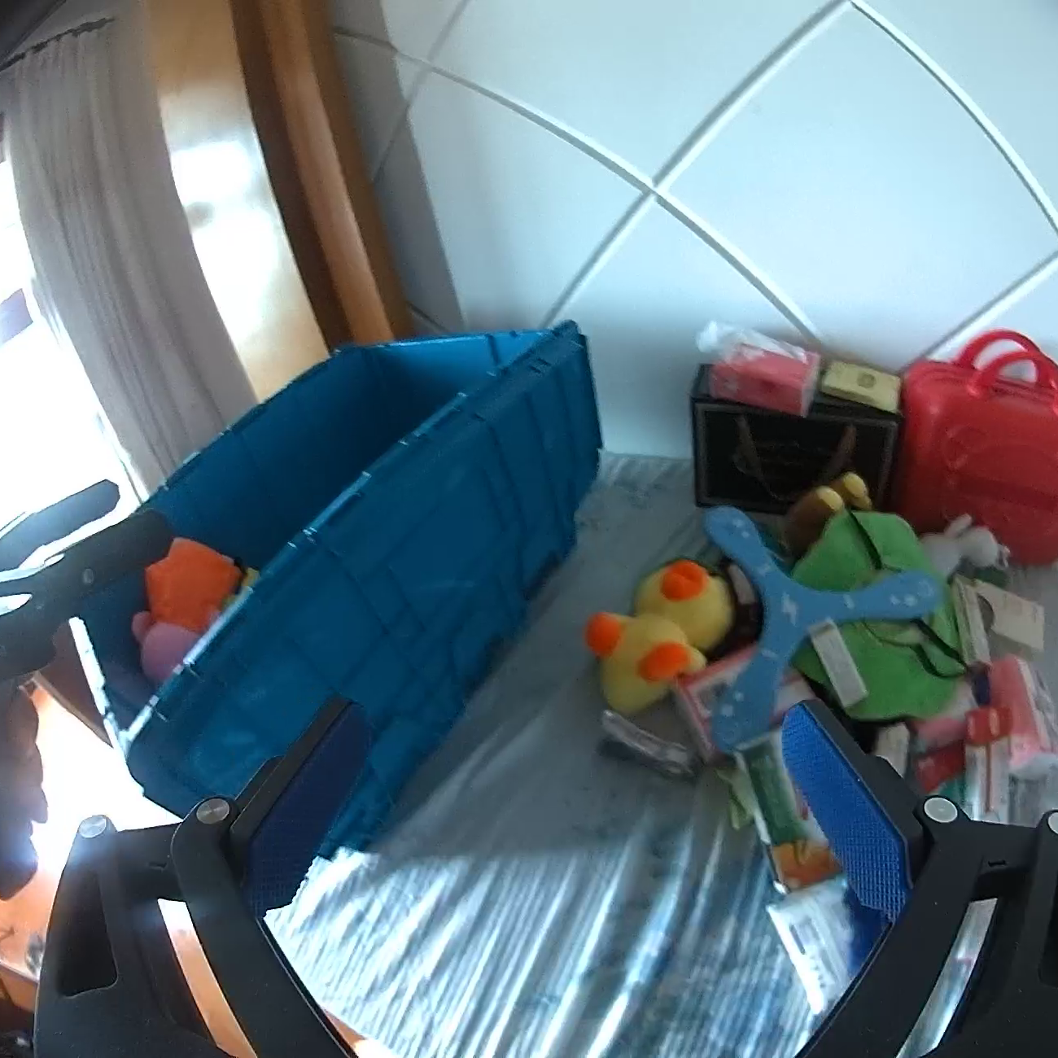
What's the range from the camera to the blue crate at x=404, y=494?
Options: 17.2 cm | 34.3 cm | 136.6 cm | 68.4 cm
34.3 cm

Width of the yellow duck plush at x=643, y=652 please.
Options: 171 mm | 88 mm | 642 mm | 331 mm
88 mm

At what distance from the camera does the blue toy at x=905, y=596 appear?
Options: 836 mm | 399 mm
399 mm

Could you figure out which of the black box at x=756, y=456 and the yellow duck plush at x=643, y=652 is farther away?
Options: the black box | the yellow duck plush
the black box

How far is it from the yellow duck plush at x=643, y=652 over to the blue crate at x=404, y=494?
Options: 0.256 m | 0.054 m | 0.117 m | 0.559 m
0.256 m

